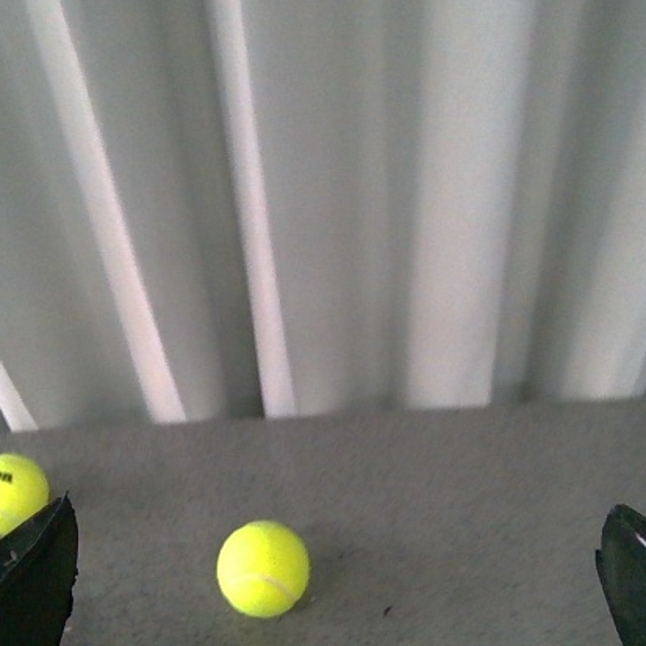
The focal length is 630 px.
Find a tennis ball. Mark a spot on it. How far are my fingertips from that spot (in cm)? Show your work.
Where the fingertips would meet: at (328, 519), depth ~ 10.0 cm
Tennis ball: at (263, 568), depth ~ 44.1 cm
Ahead = object depth - fingertip depth = 44.1 - 10.0 = 34.1 cm
Right of the fingertips ~ -1.9 cm
Down from the fingertips ~ 11.1 cm
Total distance = sqrt(ahead**2 + right**2 + down**2) = sqrt(34.1**2 + (-1.9)**2 + 11.1**2) = 35.9 cm
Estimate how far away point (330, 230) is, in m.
0.55
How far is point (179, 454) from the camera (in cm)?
63.3
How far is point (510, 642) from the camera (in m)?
0.44
